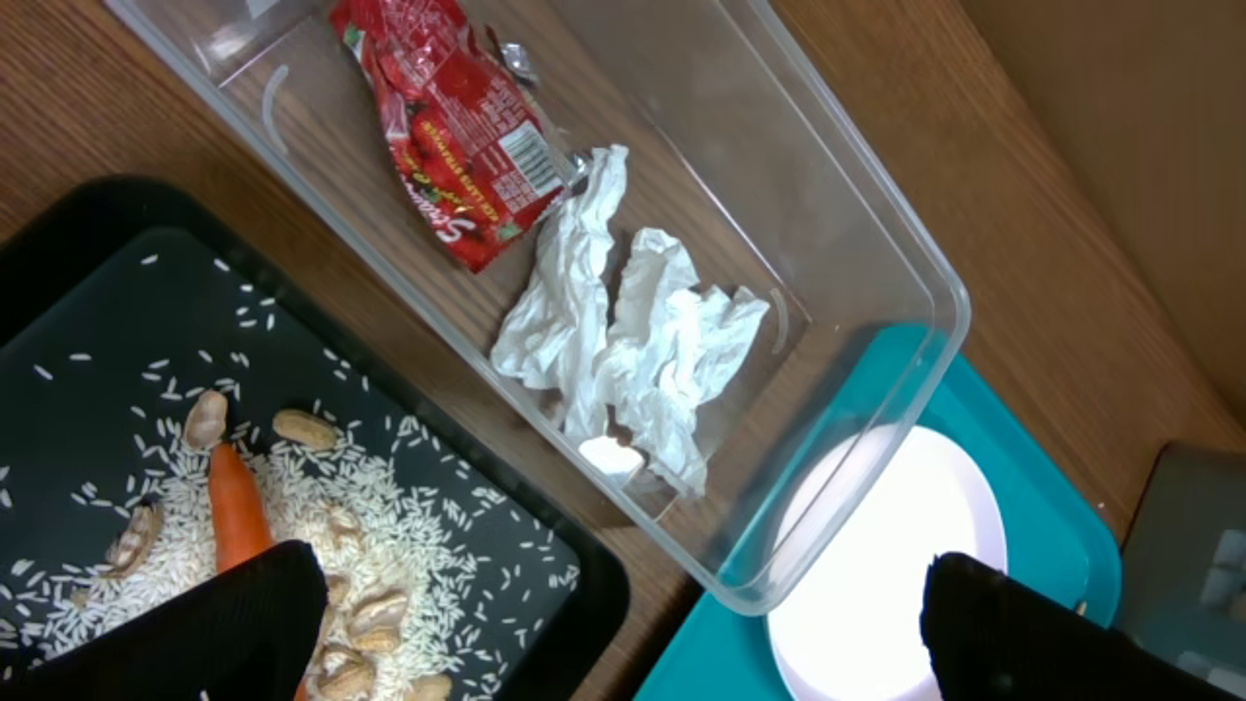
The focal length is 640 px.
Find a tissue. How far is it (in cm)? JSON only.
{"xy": [551, 339], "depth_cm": 29.6}
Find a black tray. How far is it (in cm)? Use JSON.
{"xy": [80, 291], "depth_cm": 24.4}
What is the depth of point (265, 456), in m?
0.266
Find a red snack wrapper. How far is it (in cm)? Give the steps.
Pixel: (470, 148)
Endpoints: (390, 146), (513, 84)
Span in the image = sqrt((513 - 390)^2 + (146 - 84)^2) = 138 px
Real span ≈ 6.1 cm
Distance = focal length * real span / span in the image = 640 * 6.1 / 138 = 28.3 cm
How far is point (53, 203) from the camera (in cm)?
24.3
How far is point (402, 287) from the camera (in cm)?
27.0
